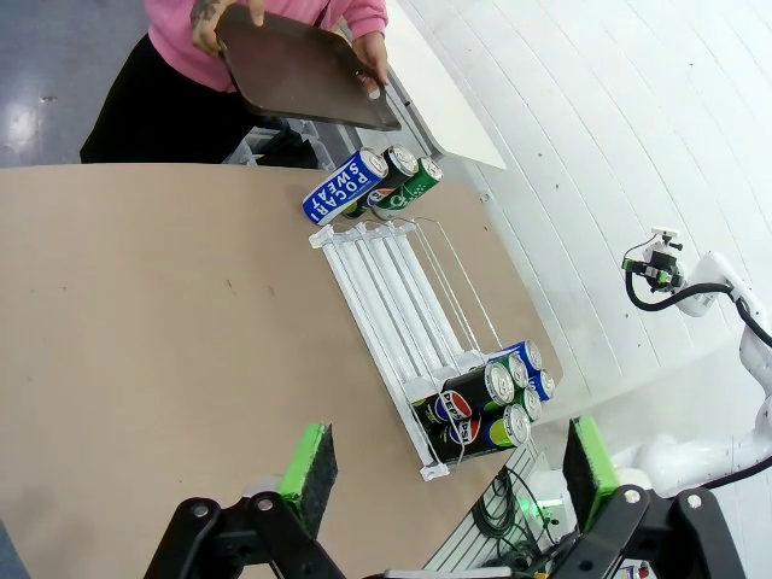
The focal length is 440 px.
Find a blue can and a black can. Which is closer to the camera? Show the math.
Blue can: pixel (366, 168), depth ≈ 55.1 cm
Black can: pixel (403, 163), depth ≈ 61.9 cm
Compare the depths: 55.1 < 61.9
Answer: blue can
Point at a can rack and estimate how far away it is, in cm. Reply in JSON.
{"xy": [416, 350], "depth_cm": 66.1}
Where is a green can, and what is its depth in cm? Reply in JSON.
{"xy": [427, 177], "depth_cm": 68.0}
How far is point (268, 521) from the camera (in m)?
0.093
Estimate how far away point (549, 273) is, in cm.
202.1
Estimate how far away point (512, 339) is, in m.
0.948
